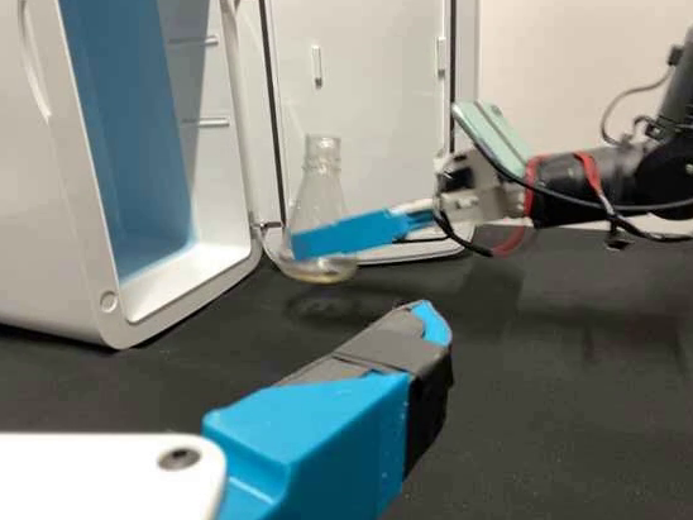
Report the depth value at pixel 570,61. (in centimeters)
Close to 75.2cm.
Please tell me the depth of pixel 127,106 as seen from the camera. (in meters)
It's 0.666m away.
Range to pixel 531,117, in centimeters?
Somewhere near 78.7cm.
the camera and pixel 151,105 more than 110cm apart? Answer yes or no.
no
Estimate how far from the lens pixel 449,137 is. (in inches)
Maybe 26.6in.
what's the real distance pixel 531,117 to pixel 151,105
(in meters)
Roughly 0.499m.
